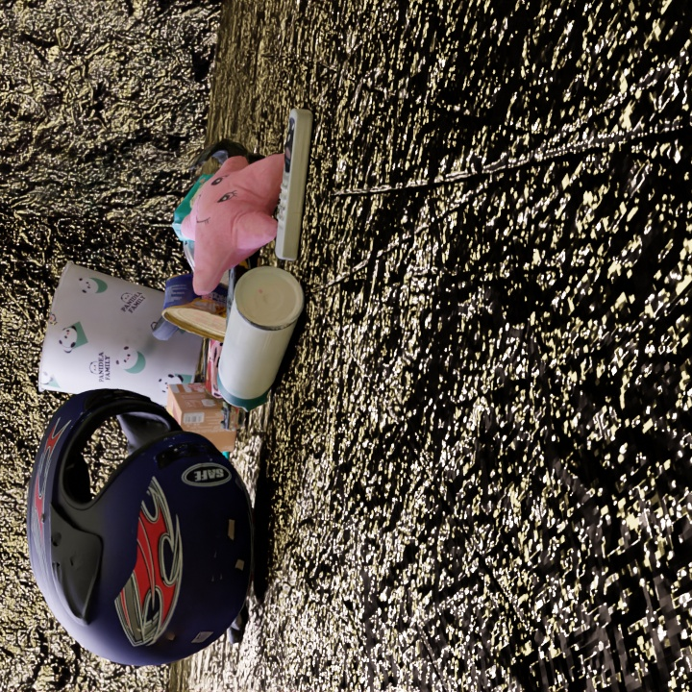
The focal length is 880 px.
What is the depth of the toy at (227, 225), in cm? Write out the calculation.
Opposite edges: (281, 153), (197, 294)
Real size across the view ≈ 18.9 cm
Size in pixels = √((281 − 197)² + (294 − 153)²) = 164 px
Distance = focal length × real size ÷ size in pixels = 880 × 18.9 ÷ 164 = 101.4 cm
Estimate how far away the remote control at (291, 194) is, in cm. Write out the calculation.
Opposite edges: (300, 109), (285, 262)
Real size across the view ≈ 15.6 cm
Size in pixels = √((300 − 285)² + (262 − 109)²) = 154 px
Distance = focal length × real size ÷ size in pixels = 880 × 15.6 ÷ 154 = 89.1 cm
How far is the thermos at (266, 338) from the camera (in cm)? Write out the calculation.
Opposite edges: (279, 267), (226, 402)
Real size across the view ≈ 15.1 cm
Size in pixels = √((279 − 226)² + (402 − 267)²) = 145 px
Distance = focal length × real size ÷ size in pixels = 880 × 15.1 ÷ 145 = 91.6 cm
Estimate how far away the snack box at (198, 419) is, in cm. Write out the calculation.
Opposite edges: (167, 391), (237, 432)
Real size across the view ≈ 12.7 cm
Size in pixels = √((237 − 167)² + (432 − 391)²) = 81 px
Distance = focal length × real size ÷ size in pixels = 880 × 12.7 ÷ 81 = 138.0 cm
